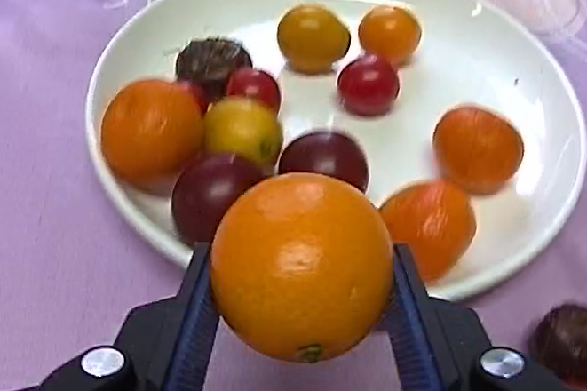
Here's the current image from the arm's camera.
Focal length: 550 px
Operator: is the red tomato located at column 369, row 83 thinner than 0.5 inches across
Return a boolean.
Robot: False
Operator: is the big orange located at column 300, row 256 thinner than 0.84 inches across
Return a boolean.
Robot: False
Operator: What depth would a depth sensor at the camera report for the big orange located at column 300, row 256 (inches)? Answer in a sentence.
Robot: The depth is 3.8 inches.
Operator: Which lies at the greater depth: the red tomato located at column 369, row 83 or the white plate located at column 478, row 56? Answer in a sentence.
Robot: The more distant is the white plate.
